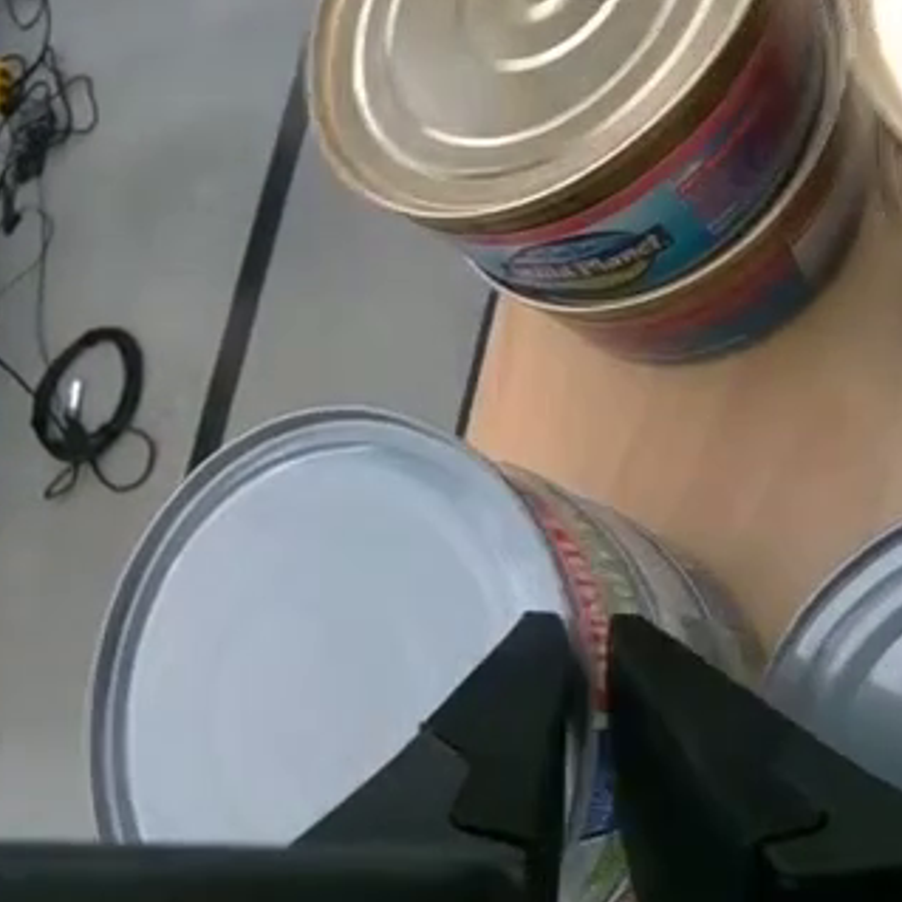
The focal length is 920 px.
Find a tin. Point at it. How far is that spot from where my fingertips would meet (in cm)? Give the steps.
Where the fingertips would meet: pixel (593, 662), depth ≈ 11.0 cm
Tin: pixel (572, 125), depth ≈ 13.8 cm
Forward = object depth - fingertip depth = 13.8 - 11.0 = 2.8 cm
Right of the fingertips ≈ 0.0 cm
Down from the fingertips ≈ -7.6 cm
Total distance = √(forward² + right² + down²) = √(2.8² + 0.0² + (-7.6)²) = 8.1 cm
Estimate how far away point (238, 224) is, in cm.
167.2
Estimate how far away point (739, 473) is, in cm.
19.9
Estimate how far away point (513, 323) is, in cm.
23.9
